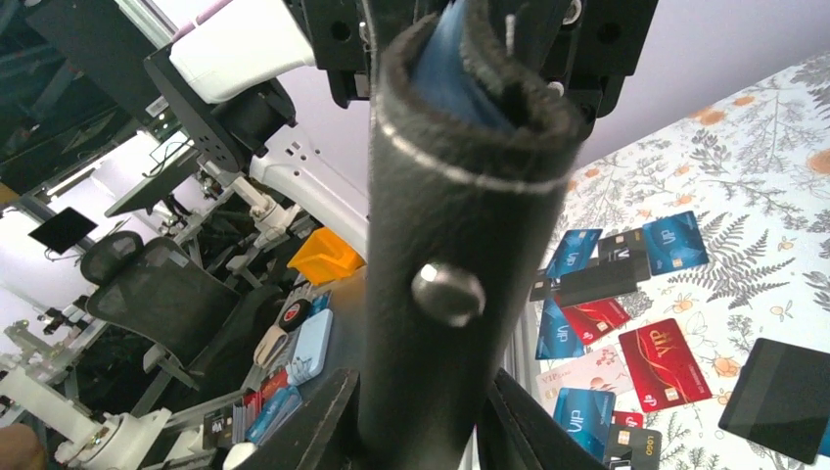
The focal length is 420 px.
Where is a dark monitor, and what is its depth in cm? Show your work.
Location: (61, 228)
Endpoints: (53, 216), (74, 245)
Size in the image = √((74 − 53)² + (245 − 216)²) = 36 px
Physical size ≈ 24.2 cm
Depth = focal length × physical size ÷ size in the image = 420 × 24.2 ÷ 36 = 282.3 cm
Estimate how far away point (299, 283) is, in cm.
105.6
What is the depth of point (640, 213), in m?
0.52
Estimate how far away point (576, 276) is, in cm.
51.0
